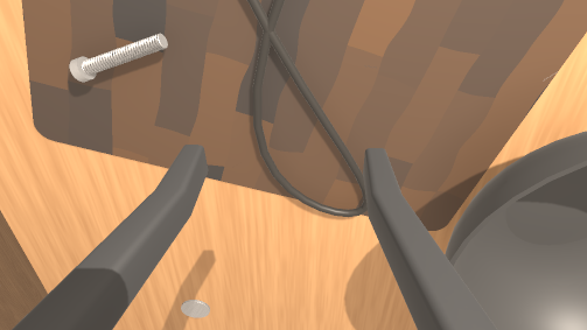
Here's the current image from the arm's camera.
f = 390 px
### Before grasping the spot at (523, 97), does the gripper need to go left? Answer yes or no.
no

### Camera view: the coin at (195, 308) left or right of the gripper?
Looks like left.

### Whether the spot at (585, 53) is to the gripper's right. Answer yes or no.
yes

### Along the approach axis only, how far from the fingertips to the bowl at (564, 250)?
9 centimeters.

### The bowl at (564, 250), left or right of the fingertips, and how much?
Roughly 18 centimeters to the right.

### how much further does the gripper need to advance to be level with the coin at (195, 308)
Looks like 9 centimeters.

